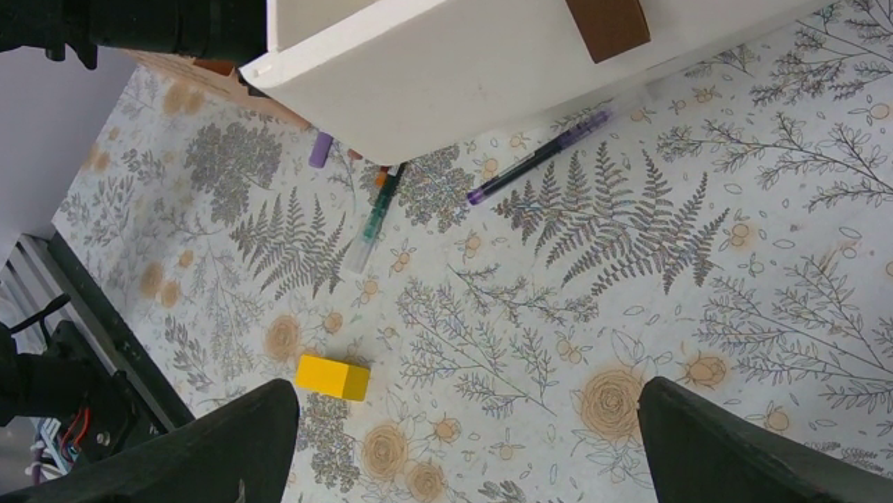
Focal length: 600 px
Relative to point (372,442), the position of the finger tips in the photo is higher.
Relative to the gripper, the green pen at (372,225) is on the left.
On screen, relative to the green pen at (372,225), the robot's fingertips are lower.
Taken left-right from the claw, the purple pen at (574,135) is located 7.1 centimeters to the right.
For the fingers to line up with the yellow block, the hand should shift 10.1 centimeters to the left.
